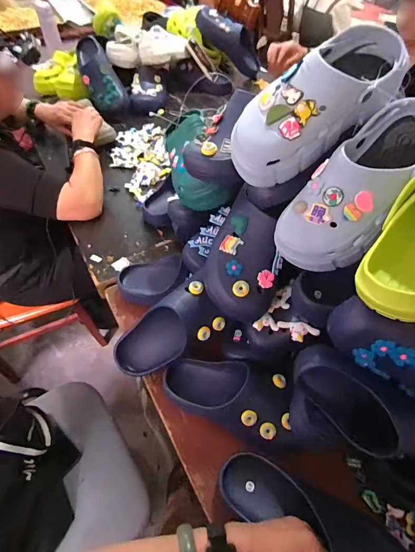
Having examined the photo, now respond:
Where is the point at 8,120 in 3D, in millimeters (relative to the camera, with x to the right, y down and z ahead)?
(-519, -406, 895)

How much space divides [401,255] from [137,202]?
69.9 centimetres

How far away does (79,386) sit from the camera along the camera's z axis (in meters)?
1.011

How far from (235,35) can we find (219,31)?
2.60 inches

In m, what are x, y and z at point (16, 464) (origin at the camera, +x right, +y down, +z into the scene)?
(-0.398, 0.393, 0.712)

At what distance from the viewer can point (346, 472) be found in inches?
21.19

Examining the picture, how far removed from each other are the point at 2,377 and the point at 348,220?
64.78 inches

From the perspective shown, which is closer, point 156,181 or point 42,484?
point 42,484

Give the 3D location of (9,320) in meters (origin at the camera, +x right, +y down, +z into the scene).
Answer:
(-0.689, 0.155, 1.196)

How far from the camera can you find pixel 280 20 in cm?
232.7

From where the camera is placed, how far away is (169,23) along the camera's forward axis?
1299 millimetres

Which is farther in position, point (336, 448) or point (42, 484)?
point (42, 484)

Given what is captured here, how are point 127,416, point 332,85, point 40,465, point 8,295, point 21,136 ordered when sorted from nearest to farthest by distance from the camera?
point 332,85 → point 40,465 → point 21,136 → point 8,295 → point 127,416

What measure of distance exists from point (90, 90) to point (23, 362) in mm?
1185

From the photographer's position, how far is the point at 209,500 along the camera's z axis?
520 millimetres

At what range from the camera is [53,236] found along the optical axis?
1.071m

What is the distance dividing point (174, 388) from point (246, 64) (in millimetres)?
1220

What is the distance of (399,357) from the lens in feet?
1.269

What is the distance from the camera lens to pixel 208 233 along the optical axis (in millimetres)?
659

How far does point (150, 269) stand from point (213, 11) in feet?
3.476

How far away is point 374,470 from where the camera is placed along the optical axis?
51.5cm

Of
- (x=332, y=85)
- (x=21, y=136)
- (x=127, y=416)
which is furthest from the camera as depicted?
(x=127, y=416)

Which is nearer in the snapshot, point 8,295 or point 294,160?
point 294,160
